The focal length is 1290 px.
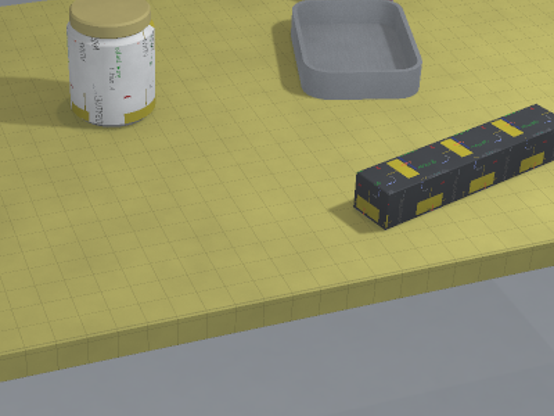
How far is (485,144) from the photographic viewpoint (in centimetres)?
116.5

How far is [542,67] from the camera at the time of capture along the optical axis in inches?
54.10

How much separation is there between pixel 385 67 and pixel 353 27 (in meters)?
0.096

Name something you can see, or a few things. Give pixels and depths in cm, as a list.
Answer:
- tray (355, 49): 138.8 cm
- jar (111, 58): 119.4 cm
- box (459, 165): 113.5 cm

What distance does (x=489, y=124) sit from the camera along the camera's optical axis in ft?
3.925

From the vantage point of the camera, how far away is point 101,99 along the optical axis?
47.94 inches

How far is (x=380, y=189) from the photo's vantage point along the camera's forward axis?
43.34 inches

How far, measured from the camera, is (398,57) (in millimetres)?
1375

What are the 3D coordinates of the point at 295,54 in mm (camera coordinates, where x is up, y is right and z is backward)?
(161, 19, -1371)

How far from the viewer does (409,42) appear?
4.440 ft

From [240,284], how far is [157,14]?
0.504 metres

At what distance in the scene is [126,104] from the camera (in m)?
1.225

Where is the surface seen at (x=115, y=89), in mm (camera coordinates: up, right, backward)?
(112, -152, -1212)
